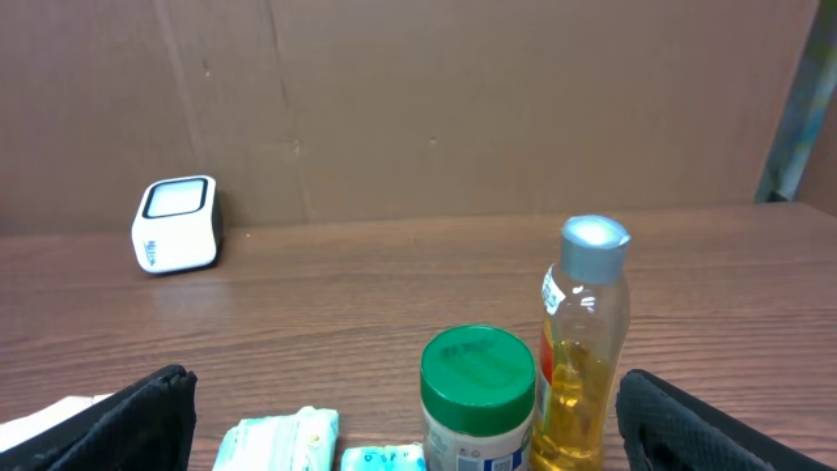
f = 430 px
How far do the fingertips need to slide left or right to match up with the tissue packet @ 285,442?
7.9 centimetres left.
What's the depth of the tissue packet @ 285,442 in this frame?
Around 25.8 centimetres.
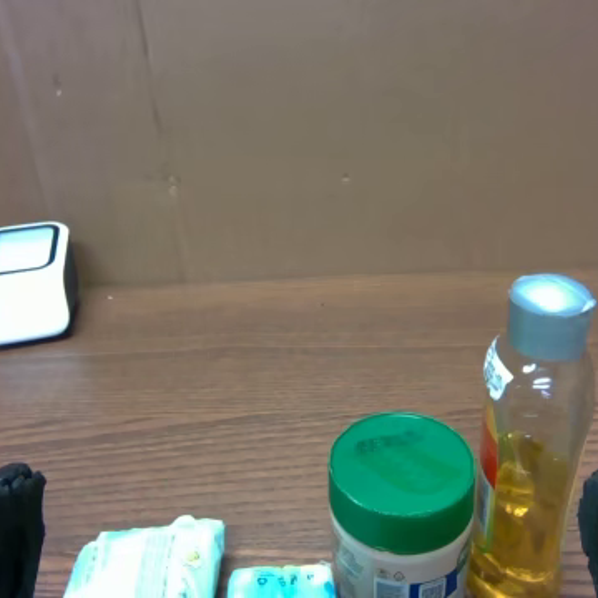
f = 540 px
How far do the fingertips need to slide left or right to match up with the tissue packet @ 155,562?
8.1 centimetres left.
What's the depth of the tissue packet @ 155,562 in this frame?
Around 25.8 centimetres.
